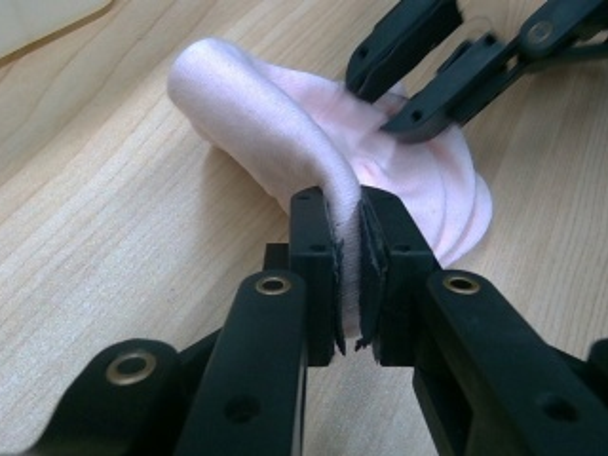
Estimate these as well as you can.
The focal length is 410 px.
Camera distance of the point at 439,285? About 6.3 cm.
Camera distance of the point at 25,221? About 12.5 cm.
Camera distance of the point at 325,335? About 7.2 cm.
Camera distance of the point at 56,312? About 11.3 cm.
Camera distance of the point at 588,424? About 4.2 cm.
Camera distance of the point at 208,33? About 17.8 cm.
